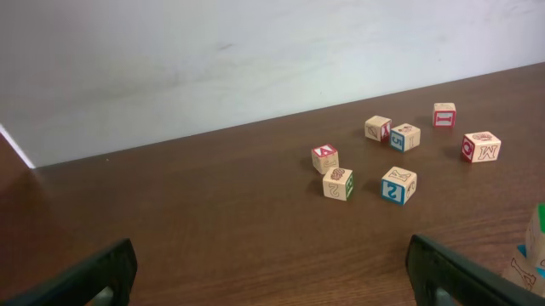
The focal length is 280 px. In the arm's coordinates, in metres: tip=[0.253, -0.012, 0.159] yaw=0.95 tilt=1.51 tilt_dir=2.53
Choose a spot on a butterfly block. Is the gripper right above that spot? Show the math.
Butterfly block: at (398, 185)
Spot straight below the gripper: below the image
Gap right in the image ~ 0.122 m
Gap up in the image ~ 0.197 m
Image right, in the arm's axes = (cos(yaw), sin(yaw)) = (cos(0.95), sin(0.95)) = (0.582, 0.813)
Image up, in the arm's axes = (-sin(yaw), cos(yaw)) = (-0.813, 0.582)
Move = gap right * image right + gap up * image up = 0.122 * (0.582, 0.813) + 0.197 * (-0.813, 0.582) = (-0.089, 0.214) m
Target = tip + move = (0.253, -0.012) + (-0.089, 0.214) = (0.164, 0.202) m
Length of the move = sqrt((-0.089)**2 + 0.214**2) = 0.232 m
Lined up (within 0.02 m)? 0.232 >= 0.02, so no
